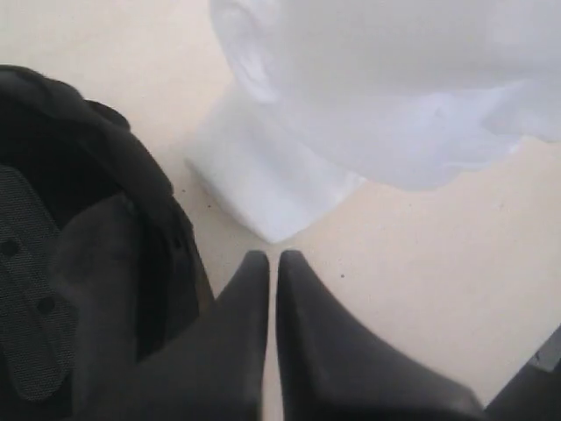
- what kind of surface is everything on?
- It's a plain, pale beige flat surface.
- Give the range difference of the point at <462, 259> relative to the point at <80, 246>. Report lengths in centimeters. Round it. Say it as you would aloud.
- Sixteen centimetres.
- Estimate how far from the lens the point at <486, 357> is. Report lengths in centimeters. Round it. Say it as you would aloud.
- Forty centimetres.
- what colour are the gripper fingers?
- Dark grey to black
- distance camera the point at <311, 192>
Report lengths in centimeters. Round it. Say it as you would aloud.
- Forty centimetres.
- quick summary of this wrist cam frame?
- Two dark gripper fingers point at a soft-looking white item on a pale surface, with a black padded-looking object on the left.
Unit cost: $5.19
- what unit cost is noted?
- The unit cost is $5.19.
